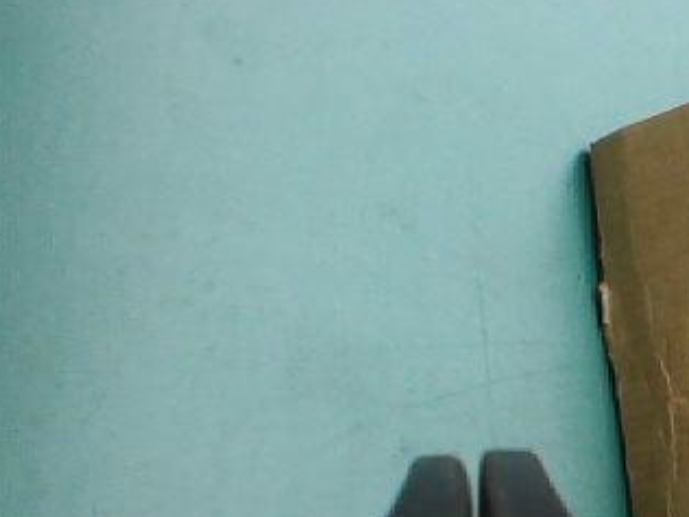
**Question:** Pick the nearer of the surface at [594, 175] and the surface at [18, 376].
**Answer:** The surface at [18, 376].

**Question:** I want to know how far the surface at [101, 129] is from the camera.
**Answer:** 35.7 cm.

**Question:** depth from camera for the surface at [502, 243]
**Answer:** 39.2 cm.

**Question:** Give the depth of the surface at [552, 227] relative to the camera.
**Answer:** 40.3 cm.

